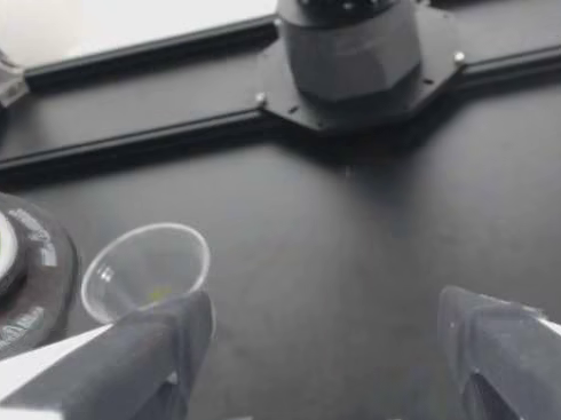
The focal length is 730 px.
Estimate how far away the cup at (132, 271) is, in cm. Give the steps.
Physical size ~ 9.3 cm
Opposite edges: (82, 288), (208, 246)
Size in the image = sqrt((208 - 82)**2 + (288 - 246)**2) = 133 px
Distance = focal length * physical size / size in the image = 730 * 9.3 / 133 = 51.0 cm
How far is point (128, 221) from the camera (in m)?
0.65
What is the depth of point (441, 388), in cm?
48.1
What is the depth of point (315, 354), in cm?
51.9
